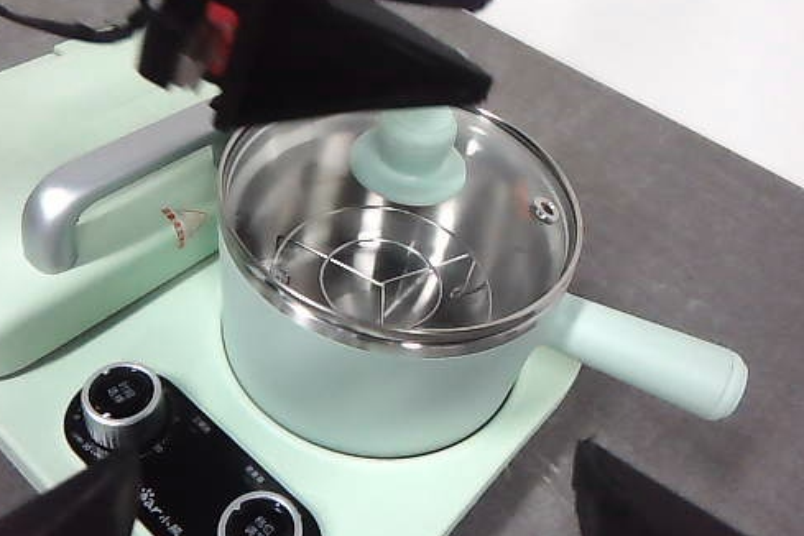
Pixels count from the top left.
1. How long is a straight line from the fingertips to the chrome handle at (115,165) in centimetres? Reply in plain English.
About 25.3 cm.
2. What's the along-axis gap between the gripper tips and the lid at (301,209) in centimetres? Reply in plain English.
Estimated 24.9 cm.
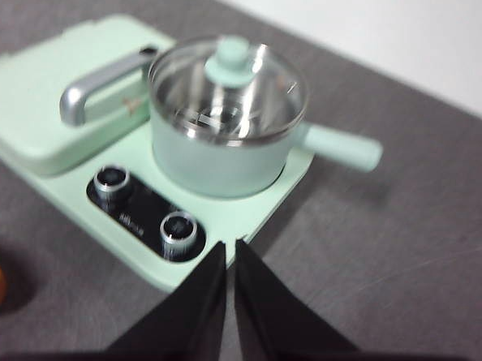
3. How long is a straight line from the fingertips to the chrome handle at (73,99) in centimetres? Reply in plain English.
About 29.1 cm.
